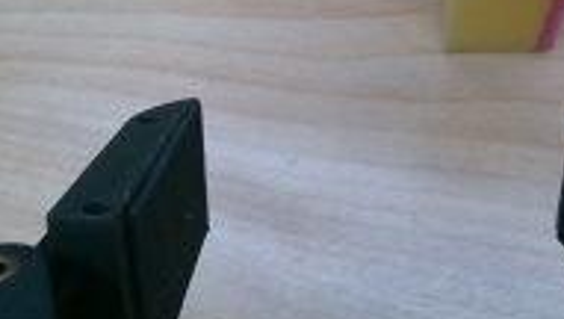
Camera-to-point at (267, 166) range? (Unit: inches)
6.4 inches

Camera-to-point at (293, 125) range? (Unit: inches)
6.6 inches

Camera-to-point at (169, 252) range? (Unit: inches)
3.4 inches

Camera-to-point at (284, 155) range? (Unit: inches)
6.4 inches

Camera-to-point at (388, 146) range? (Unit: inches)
6.4 inches

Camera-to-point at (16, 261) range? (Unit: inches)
2.8 inches

